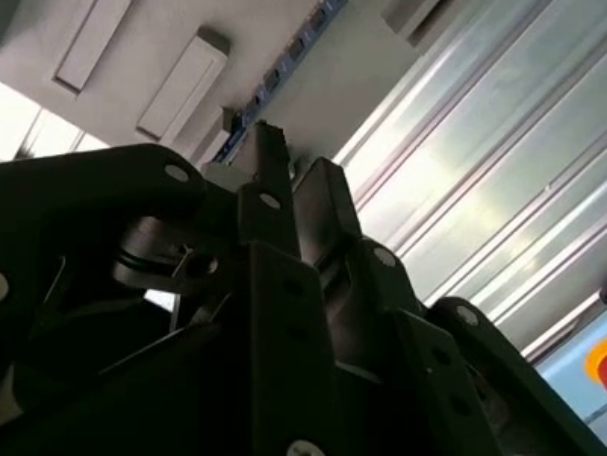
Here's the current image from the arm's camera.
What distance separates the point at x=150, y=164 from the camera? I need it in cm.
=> ~10.8 centimeters
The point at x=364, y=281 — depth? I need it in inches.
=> ~4.7 inches
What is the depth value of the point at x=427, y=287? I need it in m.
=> ~0.359 meters
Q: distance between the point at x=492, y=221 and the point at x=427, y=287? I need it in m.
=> ~0.053 meters
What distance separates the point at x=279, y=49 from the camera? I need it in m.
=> ~0.269 meters
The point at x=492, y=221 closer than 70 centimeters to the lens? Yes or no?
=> yes
